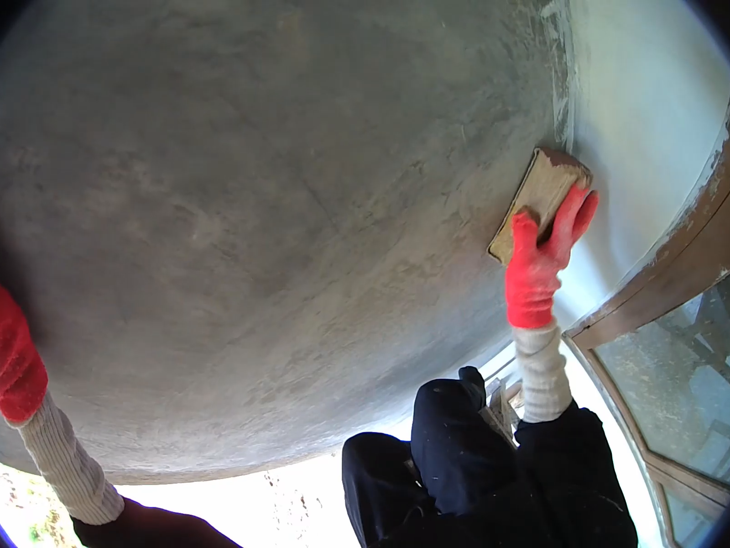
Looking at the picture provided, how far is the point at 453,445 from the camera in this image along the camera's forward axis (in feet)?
1.347

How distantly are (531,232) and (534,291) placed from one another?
0.061 metres

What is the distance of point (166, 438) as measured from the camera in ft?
0.899

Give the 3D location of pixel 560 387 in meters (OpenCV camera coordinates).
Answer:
(0.234, 0.132, 0.253)

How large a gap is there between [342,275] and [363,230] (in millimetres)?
42

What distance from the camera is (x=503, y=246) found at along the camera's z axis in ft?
0.944

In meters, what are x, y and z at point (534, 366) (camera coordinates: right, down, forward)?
(0.201, 0.107, 0.274)

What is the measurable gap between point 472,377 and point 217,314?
36.89 inches

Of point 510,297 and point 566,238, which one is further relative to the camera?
point 510,297

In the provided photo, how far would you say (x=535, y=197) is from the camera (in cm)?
23.3

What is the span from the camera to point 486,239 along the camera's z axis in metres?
0.290

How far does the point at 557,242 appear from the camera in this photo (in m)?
0.234

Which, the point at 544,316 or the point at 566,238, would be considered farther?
the point at 544,316

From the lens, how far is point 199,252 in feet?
0.424

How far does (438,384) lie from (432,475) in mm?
190

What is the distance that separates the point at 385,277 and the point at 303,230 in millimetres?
104

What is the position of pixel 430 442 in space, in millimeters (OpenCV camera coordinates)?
(124, 309, 439)

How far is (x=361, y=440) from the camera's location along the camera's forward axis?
1.936 ft

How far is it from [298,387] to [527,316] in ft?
0.959

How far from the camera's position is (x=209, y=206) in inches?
4.54
